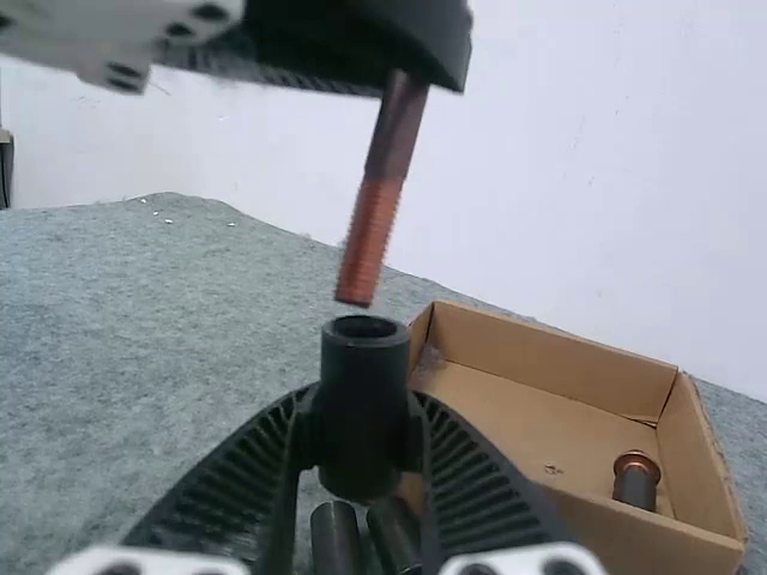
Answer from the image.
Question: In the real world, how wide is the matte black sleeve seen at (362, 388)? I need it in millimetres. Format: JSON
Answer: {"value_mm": 20}

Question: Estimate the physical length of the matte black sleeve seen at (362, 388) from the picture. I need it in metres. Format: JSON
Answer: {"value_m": 0.039}

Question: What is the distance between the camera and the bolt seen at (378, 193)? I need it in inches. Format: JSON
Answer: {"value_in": 4.3}

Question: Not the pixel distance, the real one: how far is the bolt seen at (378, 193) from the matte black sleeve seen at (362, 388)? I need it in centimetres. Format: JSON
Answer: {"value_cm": 3.9}

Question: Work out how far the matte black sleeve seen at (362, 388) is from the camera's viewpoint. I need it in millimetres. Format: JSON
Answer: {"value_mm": 105}

